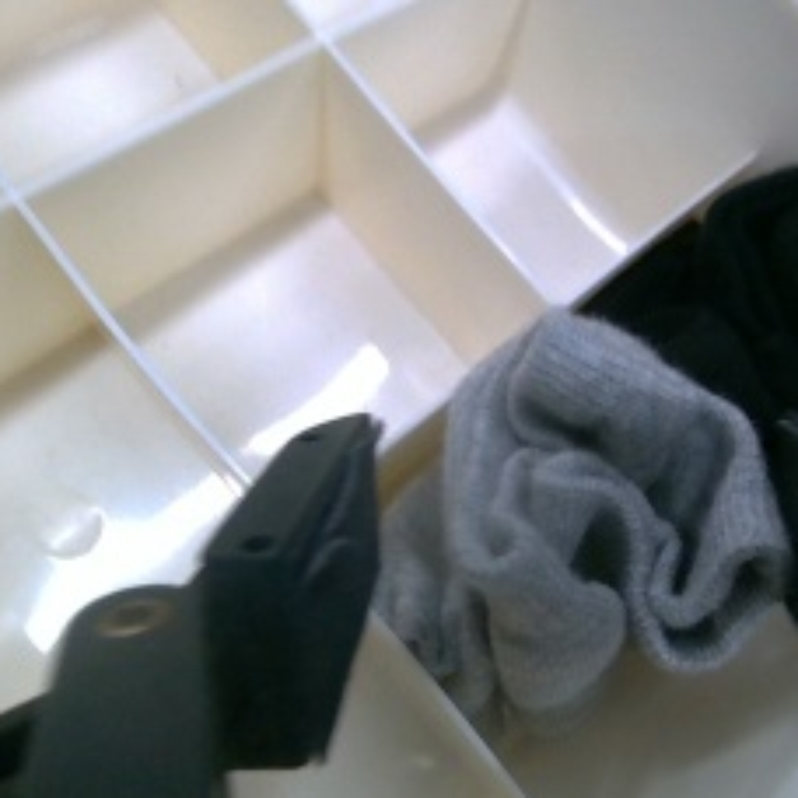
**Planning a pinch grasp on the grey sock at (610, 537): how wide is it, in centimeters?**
4.0

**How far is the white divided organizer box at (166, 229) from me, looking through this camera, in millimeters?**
146

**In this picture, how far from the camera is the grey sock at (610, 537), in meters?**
0.098

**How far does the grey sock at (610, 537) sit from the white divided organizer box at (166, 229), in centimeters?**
10.6

